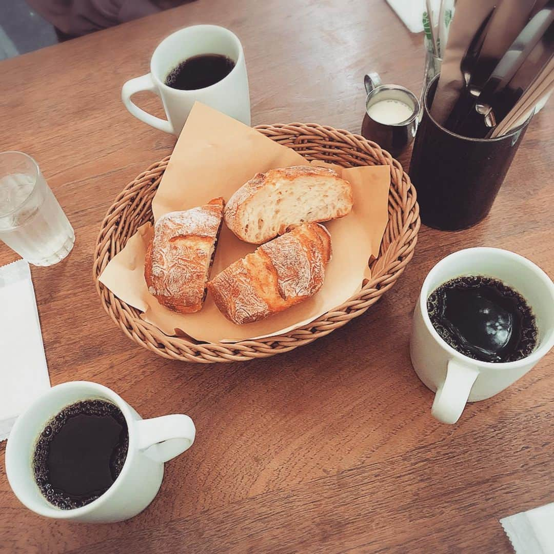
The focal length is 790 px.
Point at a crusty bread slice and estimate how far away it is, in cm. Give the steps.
Position in the image: (286, 202)
Endpoints: (225, 217), (351, 185)
Size in pixels = √((351 − 225)² + (217 − 185)²) = 130 px
Physical size ≈ 9.8 cm
Depth = focal length × physical size ÷ size in pixels = 790 × 9.8 ÷ 130 = 59.6 cm
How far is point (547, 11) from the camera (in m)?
0.462
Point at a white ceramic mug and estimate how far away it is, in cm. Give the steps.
Position in the image: (133, 469)
Endpoints: (5, 454), (183, 451)
Size in pixels = √((183 − 5)² + (454 − 451)²) = 178 px
Physical size ≈ 10.7 cm
Depth = focal length × physical size ÷ size in pixels = 790 × 10.7 ÷ 178 = 47.5 cm
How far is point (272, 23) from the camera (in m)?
0.748
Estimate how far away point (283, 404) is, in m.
0.549
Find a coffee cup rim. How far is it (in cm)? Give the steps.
Position in the image: (21, 423)
Endpoints: (34, 511), (103, 386)
Size in pixels = √((103 − 34)² + (511 − 386)²) = 143 px
Physical size ≈ 8.4 cm
Depth = focal length × physical size ÷ size in pixels = 790 × 8.4 ÷ 143 = 46.4 cm
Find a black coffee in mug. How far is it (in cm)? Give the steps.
Position in the image: (80, 452)
Endpoints: (51, 503), (110, 402)
Size in pixels = √((110 − 51)² + (503 − 402)²) = 117 px
Physical size ≈ 7.3 cm
Depth = focal length × physical size ÷ size in pixels = 790 × 7.3 ÷ 117 = 49.3 cm
